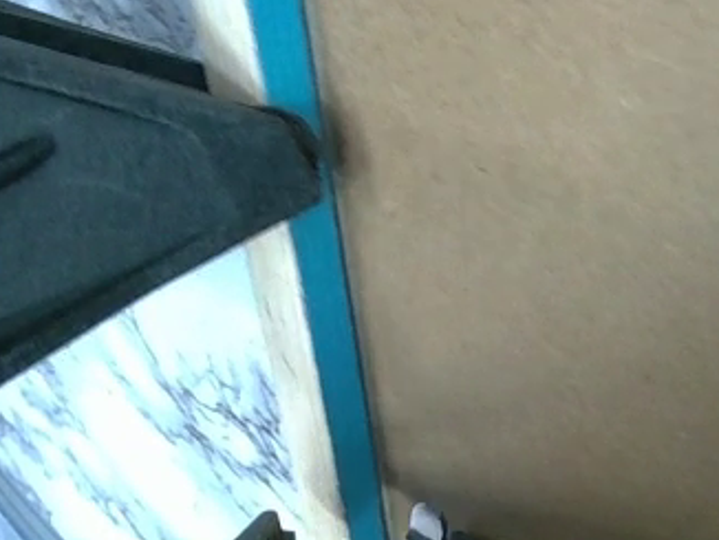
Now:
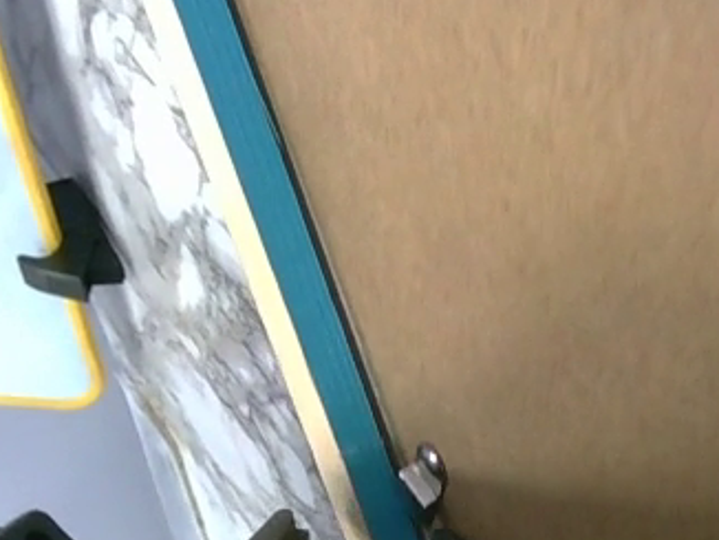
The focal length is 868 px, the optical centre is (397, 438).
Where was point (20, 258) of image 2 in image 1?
out of view
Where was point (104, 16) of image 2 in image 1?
out of view
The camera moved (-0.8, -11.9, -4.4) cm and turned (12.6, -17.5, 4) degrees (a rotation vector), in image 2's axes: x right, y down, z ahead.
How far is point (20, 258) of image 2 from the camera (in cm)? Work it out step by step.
Same point in image 1: out of view, so can't triangulate
Estimated depth: about 34.0 cm
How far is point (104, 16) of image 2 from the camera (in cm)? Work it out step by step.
Same point in image 1: out of view, so can't triangulate
Estimated depth: about 23.6 cm
